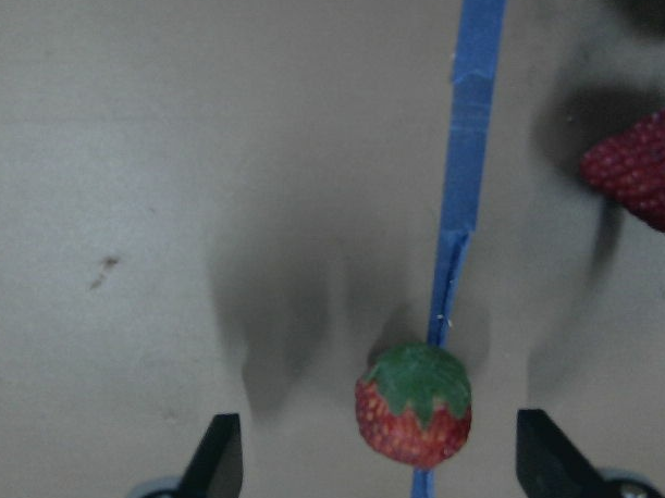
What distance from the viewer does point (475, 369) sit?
15.4cm

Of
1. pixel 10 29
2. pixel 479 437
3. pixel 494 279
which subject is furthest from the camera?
pixel 479 437

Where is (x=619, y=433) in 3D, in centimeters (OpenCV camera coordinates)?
(9.6, 6.2, 16.7)

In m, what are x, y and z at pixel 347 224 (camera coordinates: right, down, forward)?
(0.004, -0.006, 0.134)

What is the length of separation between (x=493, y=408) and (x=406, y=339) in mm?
40

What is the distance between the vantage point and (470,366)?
0.154 m

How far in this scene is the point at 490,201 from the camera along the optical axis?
13.3 centimetres

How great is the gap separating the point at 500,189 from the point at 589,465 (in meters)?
0.069

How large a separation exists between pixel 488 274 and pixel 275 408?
7.5cm

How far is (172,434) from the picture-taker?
0.514ft

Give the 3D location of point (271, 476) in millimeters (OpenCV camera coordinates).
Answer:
(-20, 75, 166)

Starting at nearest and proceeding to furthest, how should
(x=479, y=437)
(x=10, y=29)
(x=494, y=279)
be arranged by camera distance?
(x=10, y=29), (x=494, y=279), (x=479, y=437)

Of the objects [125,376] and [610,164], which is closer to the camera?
[610,164]

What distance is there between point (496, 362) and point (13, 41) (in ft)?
0.497

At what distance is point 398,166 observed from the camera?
0.128 m

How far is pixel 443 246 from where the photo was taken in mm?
138

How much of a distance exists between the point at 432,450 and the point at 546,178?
76 millimetres

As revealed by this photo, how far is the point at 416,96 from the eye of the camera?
4.79 inches

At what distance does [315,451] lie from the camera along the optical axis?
163 millimetres

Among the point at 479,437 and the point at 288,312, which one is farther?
the point at 479,437

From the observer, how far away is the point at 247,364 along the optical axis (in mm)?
149

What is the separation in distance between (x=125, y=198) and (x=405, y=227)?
0.072 meters

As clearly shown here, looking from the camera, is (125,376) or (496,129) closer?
(496,129)
